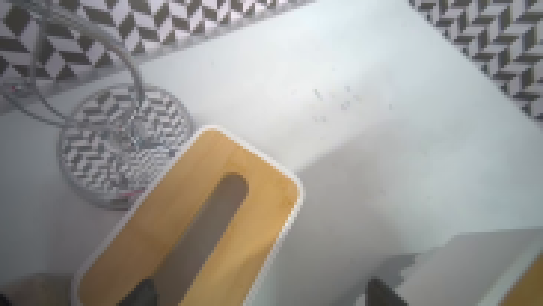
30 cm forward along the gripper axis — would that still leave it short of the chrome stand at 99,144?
No
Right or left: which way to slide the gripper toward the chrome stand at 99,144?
Left
